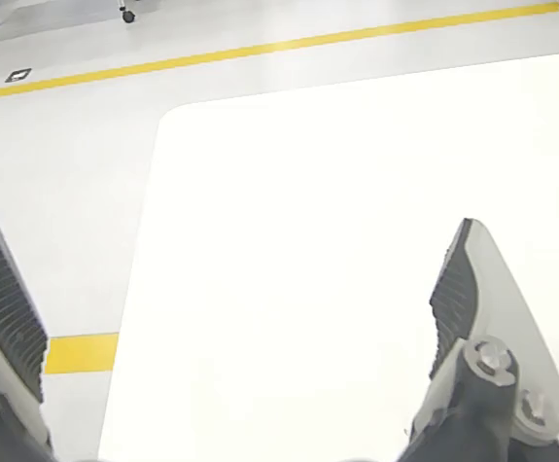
What's the depth of the point at column 433, row 115 in this frame in mm? Leave out the unit.
456

Between the point at column 250, row 248 and the point at column 300, row 391, what's the distance in mm? Leave out the unit.
119

the depth at the point at column 124, row 94 in mm? Leave out the unit.
1884

closest to cam between the point at column 250, row 248 and the point at column 300, row 391?
point at column 300, row 391

does the camera sit more than 220 mm from the point at column 533, row 66
Yes

What's the distance to the point at column 320, row 425 from the camera position in mm? Leave out the unit.
281

how far apart the point at column 433, row 115 and the point at column 320, row 425
Use mm. Leave out the unit.
311

